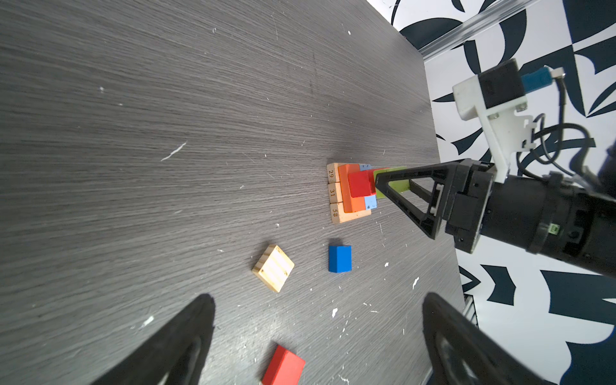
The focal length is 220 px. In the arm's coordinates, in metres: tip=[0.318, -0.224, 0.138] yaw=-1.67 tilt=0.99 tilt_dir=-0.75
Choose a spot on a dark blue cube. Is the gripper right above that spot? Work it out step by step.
Dark blue cube: at (341, 263)
Spot straight below the gripper: (214, 278)
Offset right in the image ≈ 0.145 m
Offset up in the image ≈ 0.003 m
Image right, in the arm's axes = (cos(yaw), sin(yaw)) = (cos(-1.67), sin(-1.67)) = (-0.099, -0.995)
Image up, in the arm's axes = (-sin(yaw), cos(yaw)) = (0.995, -0.099)
Move = offset right × image right + offset up × image up = 0.145 × (-0.099, -0.995) + 0.003 × (0.995, -0.099) = (-0.011, -0.145) m
New position = tip + move = (0.318, -0.224) + (-0.011, -0.145) = (0.307, -0.369) m
Distance to move = √((-0.011)² + (-0.145)²) = 0.145 m
Lined up (within 0.02 m)? 0.145 ≥ 0.02, so no
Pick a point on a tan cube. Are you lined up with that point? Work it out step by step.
Tan cube: at (272, 269)
Spot straight below the gripper: (214, 278)
Offset right in the image ≈ 0.048 m
Offset up in the image ≈ 0.005 m
Image right, in the arm's axes = (cos(yaw), sin(yaw)) = (cos(-1.67), sin(-1.67)) = (-0.099, -0.995)
Image up, in the arm's axes = (-sin(yaw), cos(yaw)) = (0.995, -0.099)
Move = offset right × image right + offset up × image up = 0.048 × (-0.099, -0.995) + 0.005 × (0.995, -0.099) = (0.000, -0.048) m
New position = tip + move = (0.318, -0.224) + (0.000, -0.048) = (0.318, -0.272) m
Distance to move = √(0.000² + (-0.048)²) = 0.048 m
Lined up (within 0.02 m)? 0.048 ≥ 0.02, so no
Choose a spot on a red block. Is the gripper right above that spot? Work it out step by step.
Red block: at (285, 368)
Spot straight below the gripper: (214, 278)
Offset right in the image ≈ 0.067 m
Offset up in the image ≈ -0.077 m
Image right, in the arm's axes = (cos(yaw), sin(yaw)) = (cos(-1.67), sin(-1.67)) = (-0.099, -0.995)
Image up, in the arm's axes = (-sin(yaw), cos(yaw)) = (0.995, -0.099)
Move = offset right × image right + offset up × image up = 0.067 × (-0.099, -0.995) + (-0.077) × (0.995, -0.099) = (-0.083, -0.059) m
New position = tip + move = (0.318, -0.224) + (-0.083, -0.059) = (0.235, -0.283) m
Distance to move = √((-0.083)² + (-0.059)²) = 0.102 m
Lined up (within 0.02 m)? 0.102 ≥ 0.02, so no
